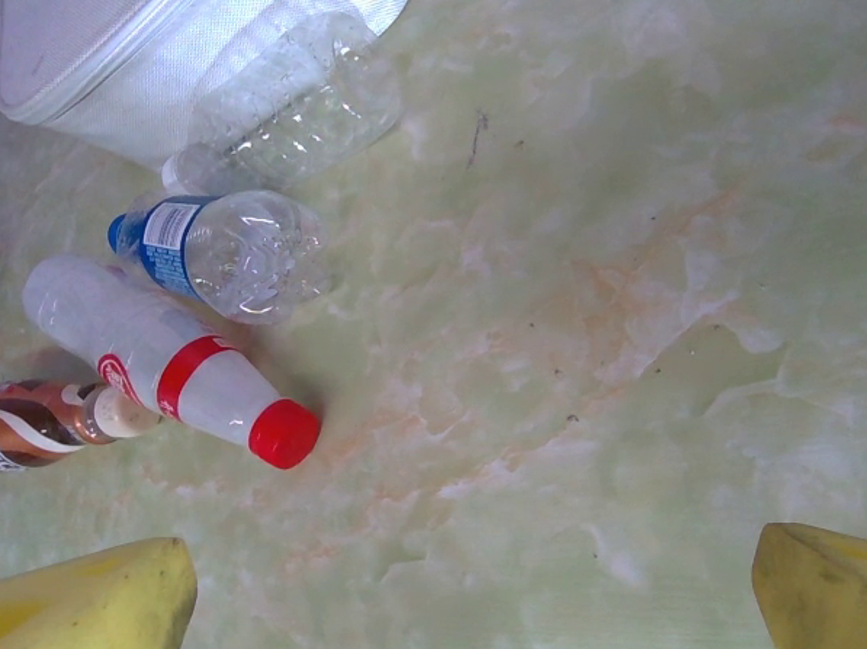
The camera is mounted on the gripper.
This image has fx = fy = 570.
<question>Before grasping the brown-wrapped bottle at (45, 420), does the gripper need to go left?</question>
<answer>yes</answer>
<question>Project the fingertip-to-red cap at (285, 431) vector onto the approach axis: how long is it?</question>
<answer>0.149m</answer>
<question>I want to know how far the brown-wrapped bottle at (45, 420) is from the camera.</question>
<answer>0.329m</answer>
<question>hand lined up w/ the red cap at (285, 431) to within 0.05m?</question>
<answer>no</answer>
